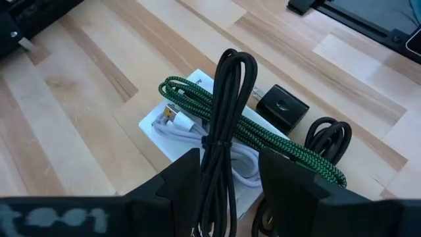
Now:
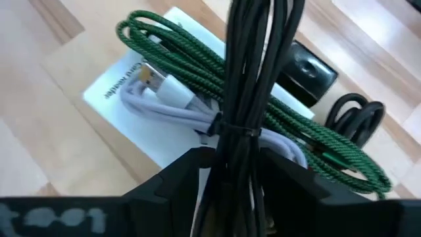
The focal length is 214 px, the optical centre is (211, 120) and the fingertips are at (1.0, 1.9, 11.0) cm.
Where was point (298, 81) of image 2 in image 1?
[278, 114]
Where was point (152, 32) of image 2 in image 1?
[179, 88]
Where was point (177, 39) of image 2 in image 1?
[193, 90]
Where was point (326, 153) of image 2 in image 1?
[298, 161]
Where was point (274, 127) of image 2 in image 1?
[256, 143]
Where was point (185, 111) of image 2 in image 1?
[189, 133]
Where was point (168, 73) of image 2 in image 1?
[181, 110]
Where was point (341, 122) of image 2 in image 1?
[315, 139]
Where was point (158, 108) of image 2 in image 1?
[174, 131]
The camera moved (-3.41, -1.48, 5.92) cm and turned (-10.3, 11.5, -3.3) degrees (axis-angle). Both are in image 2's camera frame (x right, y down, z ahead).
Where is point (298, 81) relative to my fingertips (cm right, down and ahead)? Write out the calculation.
Same point in image 1: (278, 114)
Lens distortion: small
Corrected for the turn = (278, 114) rotated by (10.3, -11.5, 3.3) degrees = (235, 78)
Shift in x = 235 − 298 = -63 px
Pixels from centre = 235 − 211 = 24 px
Depth = (focal length × move right − pixels from centre × move ahead) ÷ shift = (214 × (-3.41) − 24 × 5.92) ÷ (-63) = (-729.74 − 142.08) ÷ (-63) = -871.82 ÷ (-63) = 13.8 cm
Right of the camera = (x − centre x) × depth ÷ focal length = (298 − 211) × 13.8 ÷ 214 = 5.6 cm
Down from the camera = (y − centre y) × depth ÷ focal length = (81 − 120) × 13.8 ÷ 214 = -2.5 cm
Offset = (right, down, depth) − fingertips = (5.6, -2.5, 13.8) − (1.0, 1.9, 11.0) = (4.6, -4.4, 2.8) cm
Between the fingers? no
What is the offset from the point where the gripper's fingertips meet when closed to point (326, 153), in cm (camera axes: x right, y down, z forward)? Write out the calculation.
Same point in image 1: (298, 161)
Lens distortion: small
Corrected for the turn = (298, 161) rotated by (10.3, -11.5, 3.3) degrees = (249, 124)
Shift in x = 249 − 326 = -77 px
Pixels from centre = 249 − 211 = 38 px
Depth = (focal length × move right − pixels from centre × move ahead) ÷ shift = (214 × (-3.41) − 38 × 5.92) ÷ (-77) = (-729.74 − 224.96) ÷ (-77) = -954.7 ÷ (-77) = 12.4 cm
Right of the camera = (x − centre x) × depth ÷ focal length = (326 − 211) × 12.4 ÷ 214 = 6.7 cm
Down from the camera = (y − centre y) × depth ÷ focal length = (153 − 120) × 12.4 ÷ 214 = 1.9 cm
Offset = (right, down, depth) − fingertips = (6.7, 1.9, 12.4) − (1.0, 1.9, 11.0) = (5.7, 0.0, 1.4) cm
Between the fingers? no
